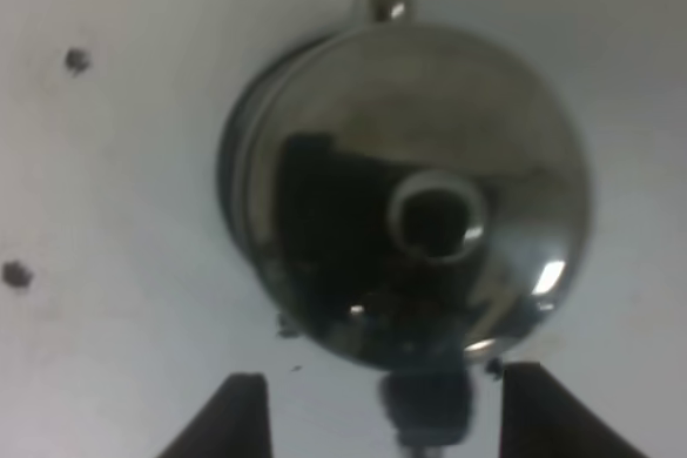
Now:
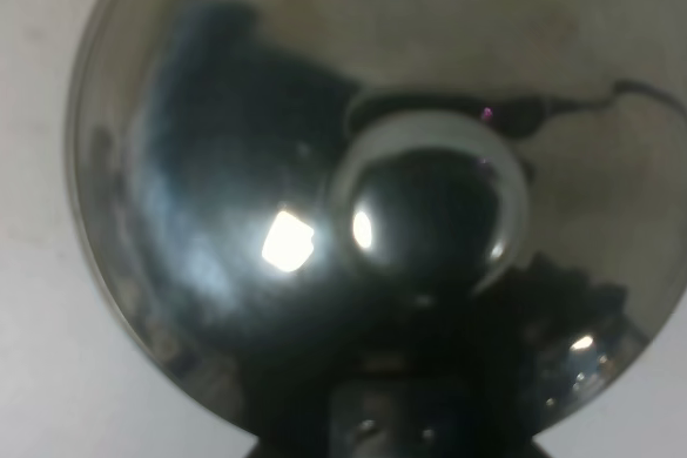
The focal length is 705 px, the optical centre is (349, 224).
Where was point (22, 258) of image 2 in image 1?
[121, 340]
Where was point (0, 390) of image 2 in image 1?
[119, 457]
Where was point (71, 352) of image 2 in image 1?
[172, 413]
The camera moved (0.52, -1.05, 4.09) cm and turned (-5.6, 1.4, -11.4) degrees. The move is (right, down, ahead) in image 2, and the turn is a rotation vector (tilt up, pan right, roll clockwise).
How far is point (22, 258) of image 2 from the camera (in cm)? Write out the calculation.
Same point in image 1: (121, 340)
Lens distortion: small
Corrected for the turn = (121, 340) rotated by (5.6, -1.4, 11.4) degrees = (92, 222)
Disparity in x = 92 - 22 = 70 px
Pixels from centre = 92 - 349 = -257 px
Depth = (focal length * move right - pixels from centre * move ahead) / disparity = (705 * 0.52 - (-257) * 4.09) / 70 = (366.6 - (-1051.13)) / 70 = 1417.73 / 70 = 20.3 cm
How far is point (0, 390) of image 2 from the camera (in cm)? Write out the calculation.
Same point in image 1: (119, 457)
Lens distortion: small
Corrected for the turn = (119, 457) rotated by (5.6, -1.4, 11.4) degrees = (71, 334)
Disparity in x = 71 - 0 = 71 px
Pixels from centre = 71 - 349 = -278 px
Depth = (focal length * move right - pixels from centre * move ahead) / disparity = (705 * 0.52 - (-278) * 4.09) / 71 = (366.6 - (-1137.02)) / 71 = 1503.62 / 71 = 21.2 cm
